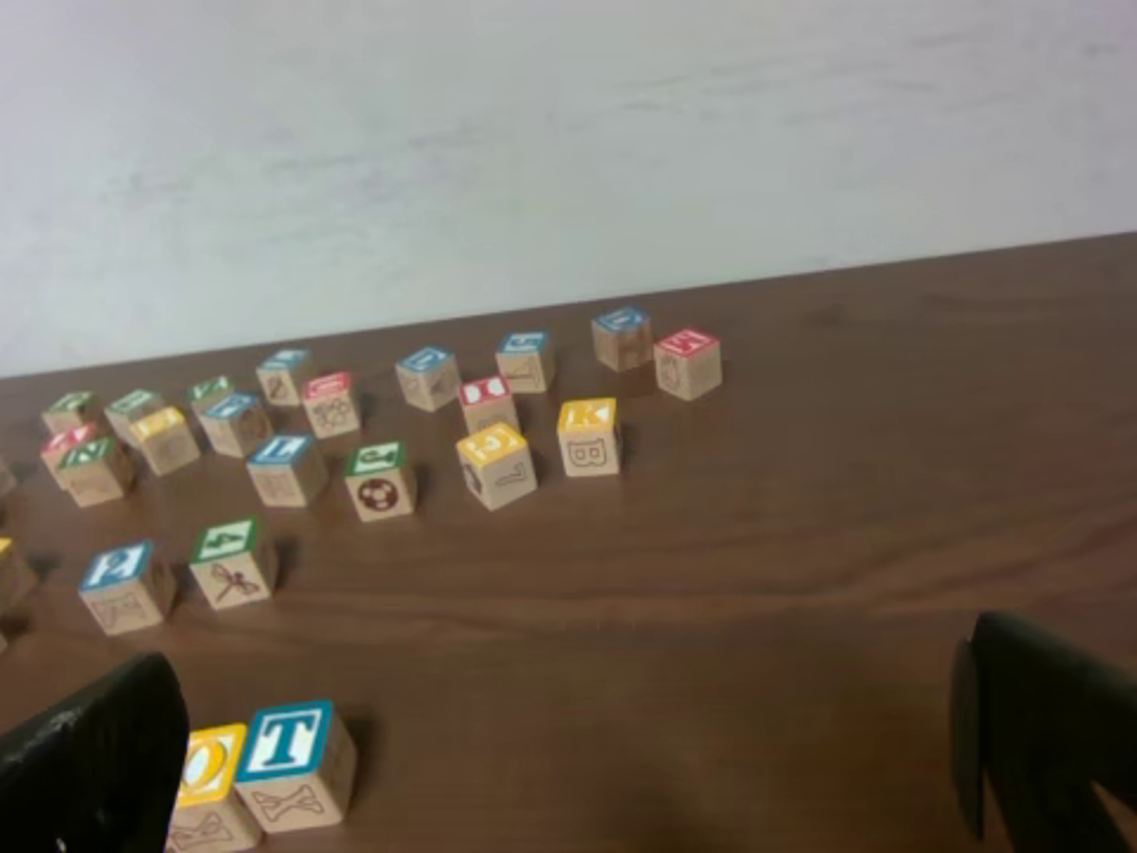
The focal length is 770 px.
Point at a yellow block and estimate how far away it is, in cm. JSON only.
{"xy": [214, 749], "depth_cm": 26.9}
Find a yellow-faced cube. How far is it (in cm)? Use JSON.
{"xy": [493, 451], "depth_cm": 40.2}
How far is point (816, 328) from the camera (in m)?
0.52
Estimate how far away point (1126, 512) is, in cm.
33.0
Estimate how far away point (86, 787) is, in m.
0.07
